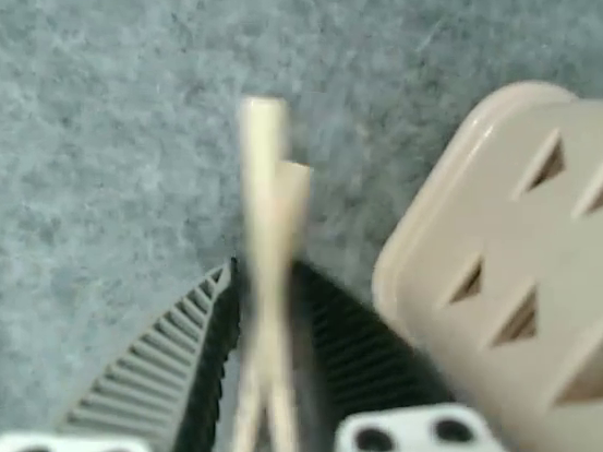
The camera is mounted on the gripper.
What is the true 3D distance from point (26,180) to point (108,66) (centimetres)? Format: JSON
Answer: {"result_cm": 3.1}
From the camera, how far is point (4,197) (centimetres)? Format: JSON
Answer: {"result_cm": 10.8}
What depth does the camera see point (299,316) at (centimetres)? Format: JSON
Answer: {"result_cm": 10.9}
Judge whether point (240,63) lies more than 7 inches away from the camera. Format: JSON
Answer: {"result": false}
